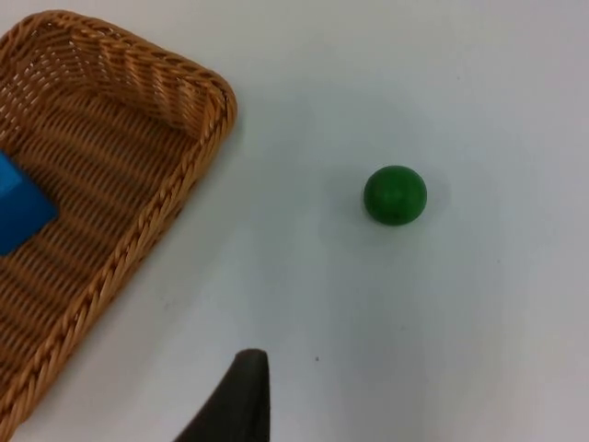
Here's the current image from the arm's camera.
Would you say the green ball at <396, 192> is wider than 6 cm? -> nope
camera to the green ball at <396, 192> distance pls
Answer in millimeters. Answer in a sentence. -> The distance from the camera to the green ball at <396, 192> is 384 mm.
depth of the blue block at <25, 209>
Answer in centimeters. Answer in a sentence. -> Along the camera's viewing axis, the blue block at <25, 209> is 37.9 cm out.
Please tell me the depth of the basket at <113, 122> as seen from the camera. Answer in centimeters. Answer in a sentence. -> In camera coordinates, the basket at <113, 122> has a depth of 44.0 cm.
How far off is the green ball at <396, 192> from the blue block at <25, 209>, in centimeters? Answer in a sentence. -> The green ball at <396, 192> lies at a distance from the blue block at <25, 209> of about 25.0 cm.
